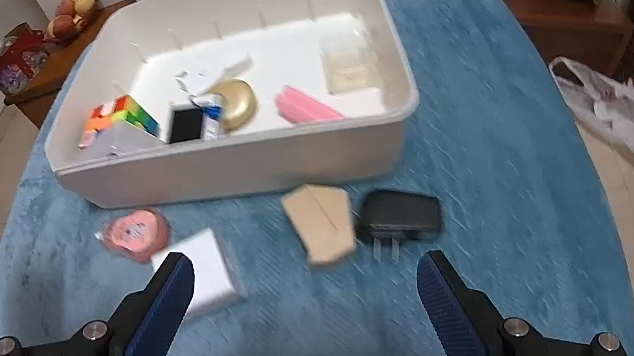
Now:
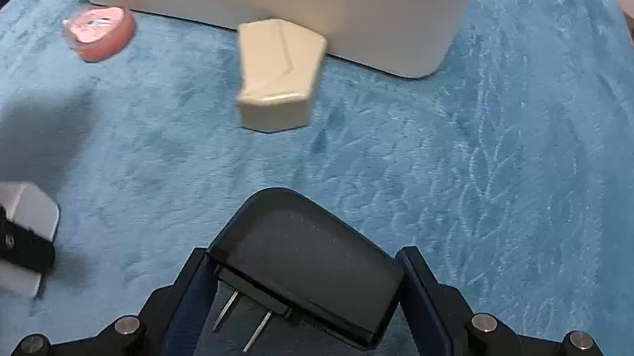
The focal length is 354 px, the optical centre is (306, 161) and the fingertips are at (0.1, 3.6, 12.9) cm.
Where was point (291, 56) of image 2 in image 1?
[331, 217]
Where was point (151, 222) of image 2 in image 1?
[283, 349]
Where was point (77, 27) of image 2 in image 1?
[118, 239]
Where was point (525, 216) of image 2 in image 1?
[497, 222]
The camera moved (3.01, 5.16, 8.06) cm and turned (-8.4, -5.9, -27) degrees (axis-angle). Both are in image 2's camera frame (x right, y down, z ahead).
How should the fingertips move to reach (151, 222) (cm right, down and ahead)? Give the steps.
Match in image 1: (283, 349)
Lens distortion: significant, but it mostly cancels in the depth
With the camera's turn undone = (283, 349) rotated by (8.4, 5.9, 27) degrees = (253, 267)
Parallax in x = 253 - 151 = 102 px
Pixels from centre = 253 - 306 = -53 px
Depth = (focal length * move right - pixels from centre * move ahead) / parallax = (354 * 3.01 - (-53) * 8.06) / 102 = (1065.54 - (-427.18)) / 102 = 1492.72 / 102 = 14.6 cm
Right of the camera ≈ -7.0 cm
Down from the camera ≈ 2.8 cm
From the fingertips = (right, down, depth) - fingertips = (-7.0, 2.8, 14.6) - (0.1, 3.6, 12.9) = (-7.1, -0.8, 1.7) cm
If I closed now, would that point be between the fingertips? no
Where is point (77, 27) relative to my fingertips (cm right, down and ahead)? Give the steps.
Match in image 1: (118, 239)
Lens distortion: too large to triangulate
Depth by eye ≈ 20.5 cm
Right of the camera ≈ -16.8 cm
Down from the camera ≈ -9.9 cm
From the fingertips = (right, down, depth) - fingertips = (-16.8, -9.9, 20.5) - (0.1, 3.6, 12.9) = (-16.9, -13.5, 7.6) cm
If I closed now, would that point be between the fingertips? no
